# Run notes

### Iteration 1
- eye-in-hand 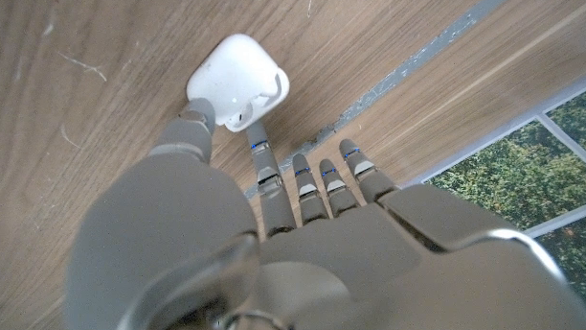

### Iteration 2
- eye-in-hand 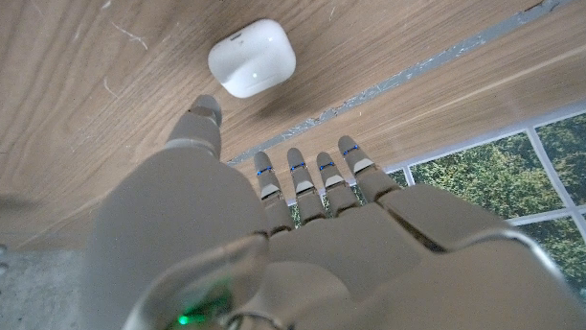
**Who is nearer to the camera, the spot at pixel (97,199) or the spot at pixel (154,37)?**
the spot at pixel (154,37)

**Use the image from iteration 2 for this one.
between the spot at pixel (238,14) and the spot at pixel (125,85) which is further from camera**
the spot at pixel (125,85)

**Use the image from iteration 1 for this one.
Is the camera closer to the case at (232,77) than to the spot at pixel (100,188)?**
yes

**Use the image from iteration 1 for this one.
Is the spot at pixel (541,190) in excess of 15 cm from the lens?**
yes

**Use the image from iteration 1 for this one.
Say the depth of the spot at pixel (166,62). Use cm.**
13.0 cm

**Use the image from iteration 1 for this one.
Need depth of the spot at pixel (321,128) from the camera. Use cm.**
21.7 cm

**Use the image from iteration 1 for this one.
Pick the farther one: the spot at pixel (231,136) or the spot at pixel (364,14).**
the spot at pixel (231,136)

